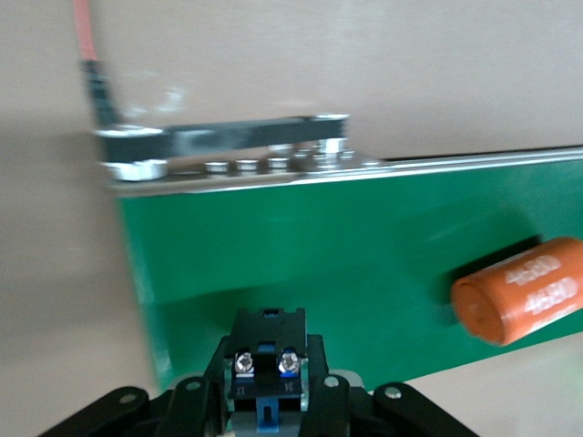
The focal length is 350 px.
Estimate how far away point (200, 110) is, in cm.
20.6
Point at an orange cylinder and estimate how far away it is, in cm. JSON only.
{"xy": [519, 295], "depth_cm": 20.1}
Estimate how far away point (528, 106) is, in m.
0.277
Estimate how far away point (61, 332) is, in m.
0.230
